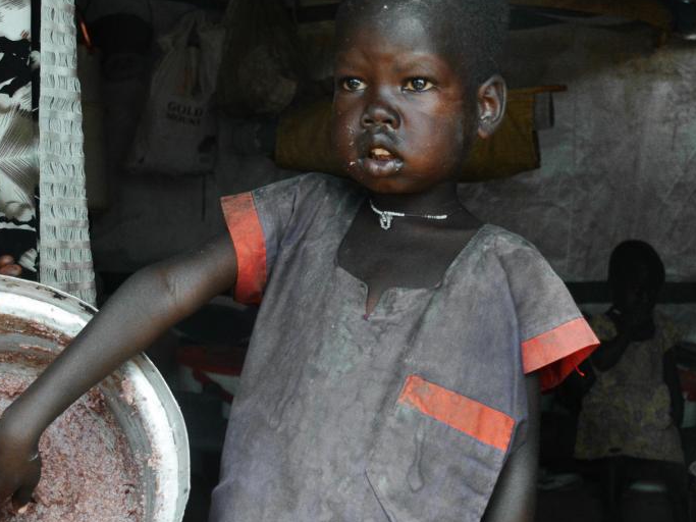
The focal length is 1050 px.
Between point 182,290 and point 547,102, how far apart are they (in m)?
3.42

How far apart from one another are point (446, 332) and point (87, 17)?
3.48 meters

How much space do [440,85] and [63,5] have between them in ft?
2.31

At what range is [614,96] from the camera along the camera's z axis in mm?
5163

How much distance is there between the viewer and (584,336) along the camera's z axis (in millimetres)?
1406

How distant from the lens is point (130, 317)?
1.40 m

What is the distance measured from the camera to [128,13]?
4503 mm

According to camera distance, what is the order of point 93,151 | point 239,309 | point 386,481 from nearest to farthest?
point 386,481 → point 93,151 → point 239,309

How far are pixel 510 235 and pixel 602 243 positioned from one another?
3.88 metres

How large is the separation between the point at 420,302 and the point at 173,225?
12.0ft

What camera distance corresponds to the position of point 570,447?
184 inches

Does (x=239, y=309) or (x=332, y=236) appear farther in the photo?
(x=239, y=309)

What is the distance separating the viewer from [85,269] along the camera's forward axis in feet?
5.98

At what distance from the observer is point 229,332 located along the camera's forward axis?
4.86 m

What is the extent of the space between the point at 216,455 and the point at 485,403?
2.91m

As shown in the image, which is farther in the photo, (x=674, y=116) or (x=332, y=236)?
(x=674, y=116)

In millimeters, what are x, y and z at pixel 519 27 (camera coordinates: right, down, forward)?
(771, -1055, 4846)

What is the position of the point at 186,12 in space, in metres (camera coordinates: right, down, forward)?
(-0.70, -1.08, 4.59)

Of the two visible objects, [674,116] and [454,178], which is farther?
[674,116]

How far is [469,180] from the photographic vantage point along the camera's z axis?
448cm

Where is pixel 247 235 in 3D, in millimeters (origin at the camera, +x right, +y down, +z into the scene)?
(-146, -38, 1521)

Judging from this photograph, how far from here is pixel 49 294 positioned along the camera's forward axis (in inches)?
55.9

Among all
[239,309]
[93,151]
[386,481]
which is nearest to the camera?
[386,481]
